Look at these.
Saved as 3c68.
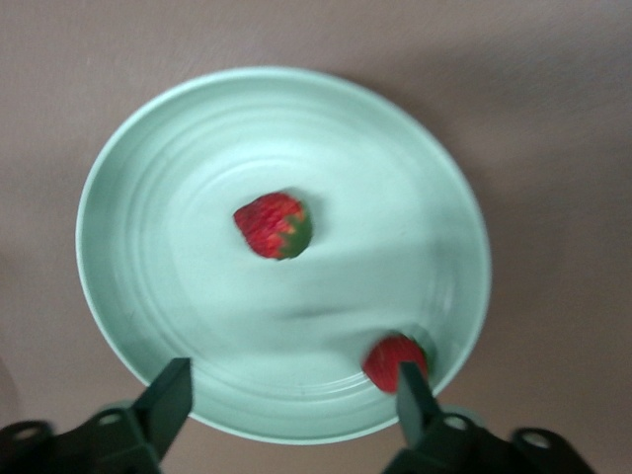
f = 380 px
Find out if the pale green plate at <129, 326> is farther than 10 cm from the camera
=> Yes
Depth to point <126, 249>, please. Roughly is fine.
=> Roughly 20 cm
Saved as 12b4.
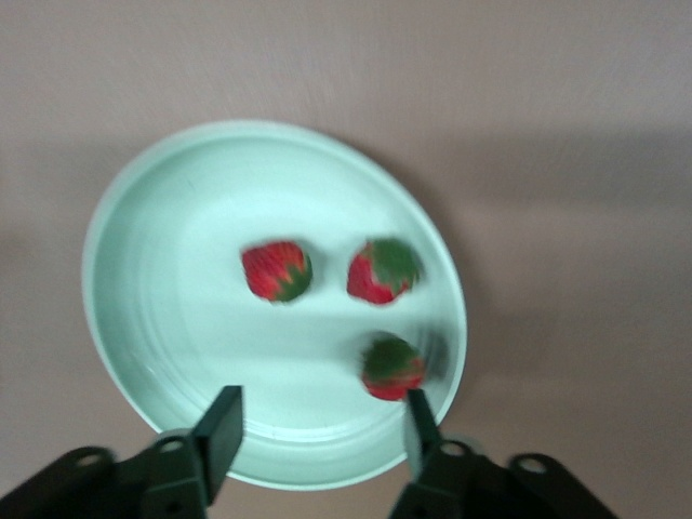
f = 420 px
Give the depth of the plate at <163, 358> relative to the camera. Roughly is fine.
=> Roughly 25 cm
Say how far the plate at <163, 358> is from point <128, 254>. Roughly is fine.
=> Roughly 7 cm
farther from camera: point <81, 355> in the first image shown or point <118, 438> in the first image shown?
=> Point <81, 355> in the first image shown
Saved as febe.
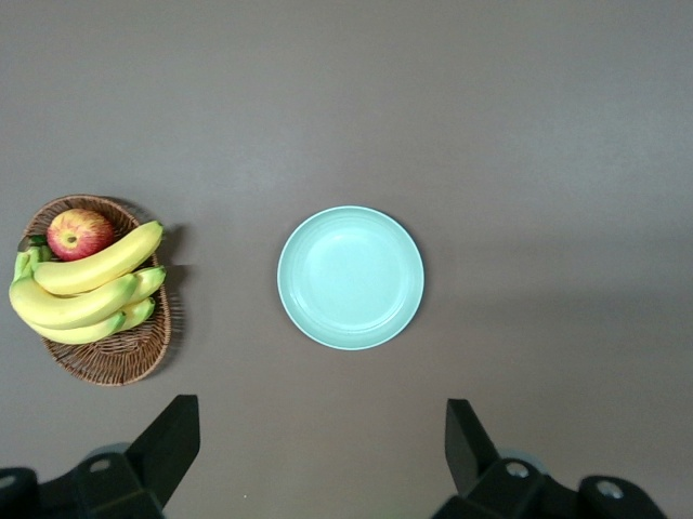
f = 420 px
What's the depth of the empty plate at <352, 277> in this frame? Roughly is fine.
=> Roughly 59 cm
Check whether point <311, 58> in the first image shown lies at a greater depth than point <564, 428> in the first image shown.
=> No
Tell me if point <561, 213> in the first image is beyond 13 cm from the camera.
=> Yes
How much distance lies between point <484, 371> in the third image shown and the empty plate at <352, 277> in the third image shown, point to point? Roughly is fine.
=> Roughly 23 cm
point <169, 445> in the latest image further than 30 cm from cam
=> No
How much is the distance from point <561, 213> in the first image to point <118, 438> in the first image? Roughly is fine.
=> Roughly 20 cm
